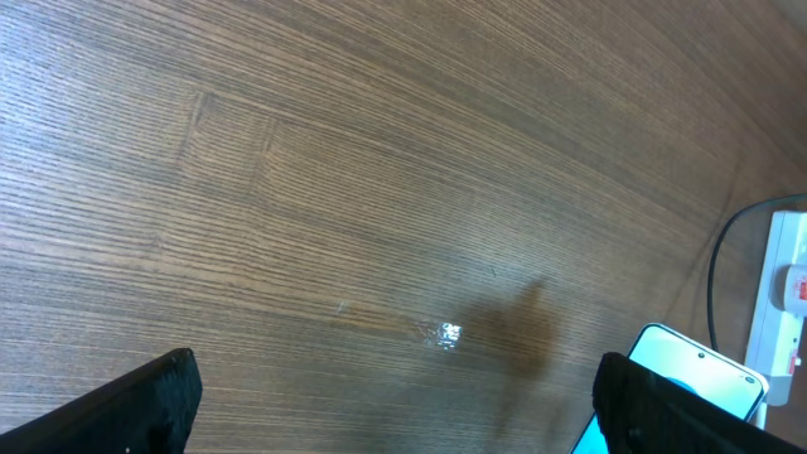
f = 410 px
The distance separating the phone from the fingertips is 22.6 cm.
